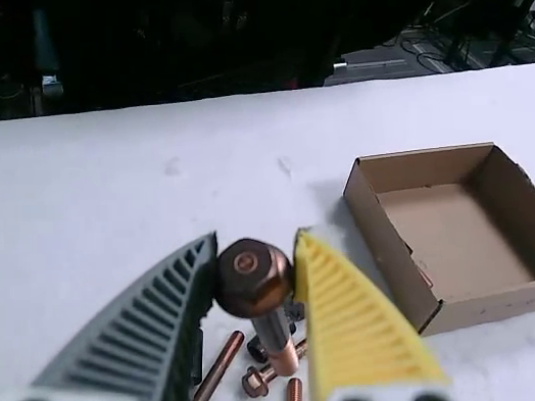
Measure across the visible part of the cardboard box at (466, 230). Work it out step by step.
Actual size ~ 15.7 cm
Edges: (449, 147), (486, 321)
Size in pixels = sqrt((486 - 449)**2 + (321 - 147)**2) = 178 px
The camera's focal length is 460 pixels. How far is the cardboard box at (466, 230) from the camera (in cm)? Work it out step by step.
Distance = focal length * actual size / size in pixels = 460 * 15.7 / 178 = 40.6 cm
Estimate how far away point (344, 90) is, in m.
0.566
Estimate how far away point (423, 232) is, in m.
0.417
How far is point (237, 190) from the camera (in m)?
0.427
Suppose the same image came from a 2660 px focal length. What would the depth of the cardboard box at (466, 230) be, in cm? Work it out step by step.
Distance = focal length * actual size / size in pixels = 2660 * 15.7 / 178 = 234.6 cm
